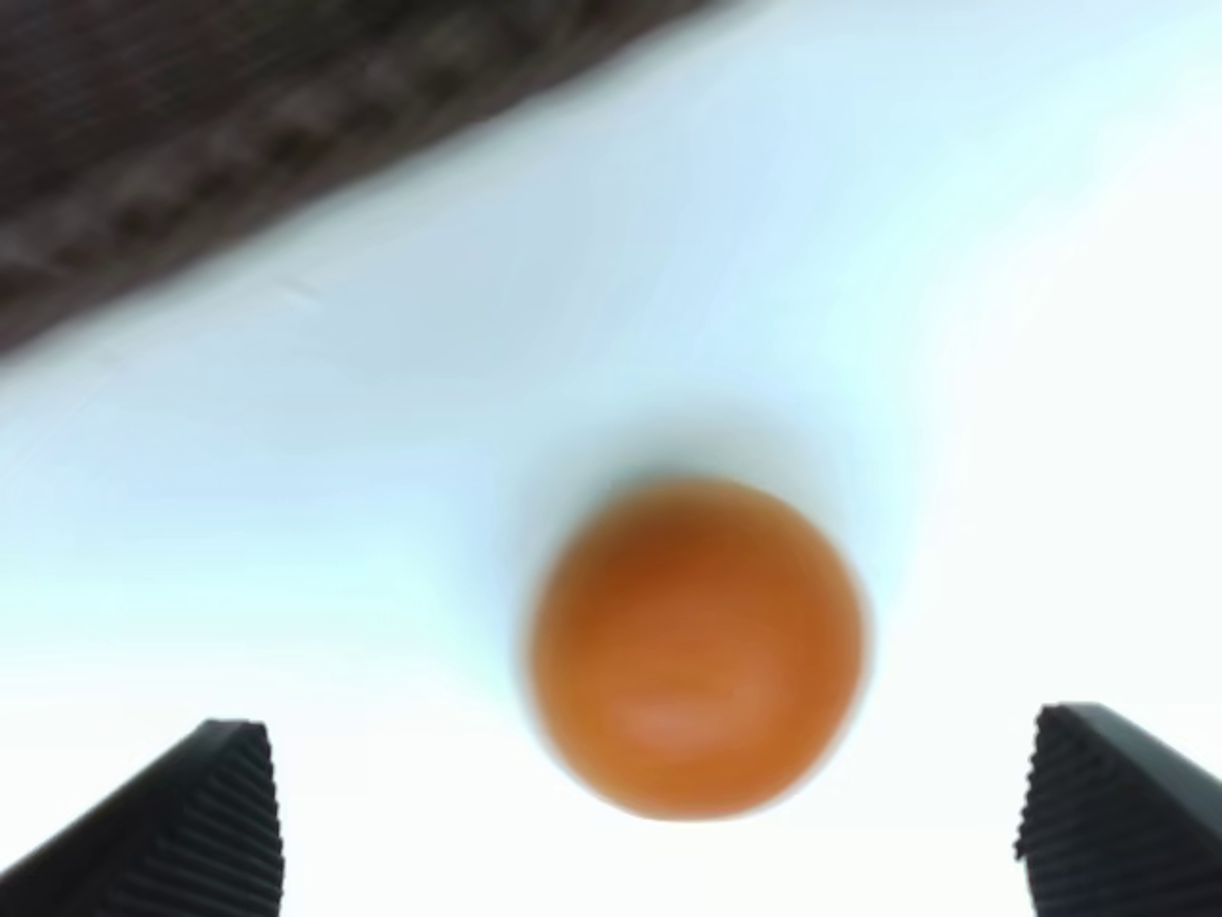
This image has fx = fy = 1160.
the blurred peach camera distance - 0.220 metres
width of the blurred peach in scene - 0.065 metres
